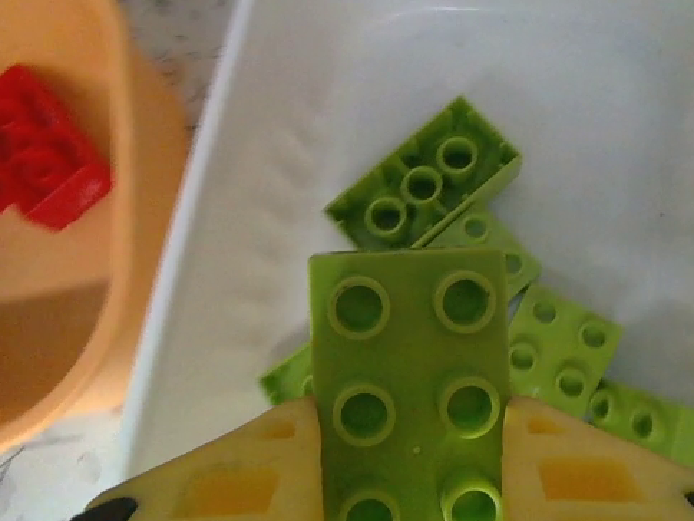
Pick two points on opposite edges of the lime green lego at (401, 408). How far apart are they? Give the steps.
True size ~ 2.9 cm
Opposite edges: (318, 412), (504, 405)
Size in pixels = sqrt((504 - 318)**2 + (412 - 405)**2) = 186 px
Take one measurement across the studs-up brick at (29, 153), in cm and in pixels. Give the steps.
True size ~ 3.1 cm
Opposite edges: (4, 172), (71, 123)
Size in pixels = sqrt((71 - 4)**2 + (172 - 123)**2) = 83 px
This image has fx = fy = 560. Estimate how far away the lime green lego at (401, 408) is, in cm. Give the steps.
Depth = focal length * true size / size in pixels = 560 * 2.9 / 186 = 8.7 cm
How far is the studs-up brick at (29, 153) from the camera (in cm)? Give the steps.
Depth = focal length * true size / size in pixels = 560 * 3.1 / 83 = 20.9 cm
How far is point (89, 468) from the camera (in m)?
0.20
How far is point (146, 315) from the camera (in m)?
0.16
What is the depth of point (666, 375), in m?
0.18
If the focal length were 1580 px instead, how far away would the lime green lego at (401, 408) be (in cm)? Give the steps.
Depth = focal length * true size / size in pixels = 1580 * 2.9 / 186 = 24.6 cm
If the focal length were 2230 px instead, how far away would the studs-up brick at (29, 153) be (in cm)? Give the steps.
Depth = focal length * true size / size in pixels = 2230 * 3.1 / 83 = 83.3 cm
